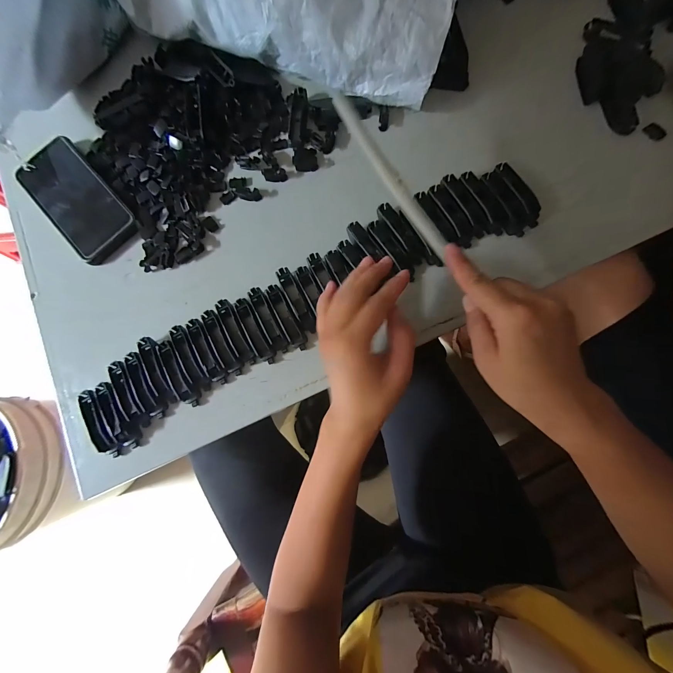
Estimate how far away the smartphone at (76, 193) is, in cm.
35.1
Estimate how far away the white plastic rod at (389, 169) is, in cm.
24.8
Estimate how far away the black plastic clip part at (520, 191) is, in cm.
31.2
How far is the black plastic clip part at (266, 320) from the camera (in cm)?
31.2
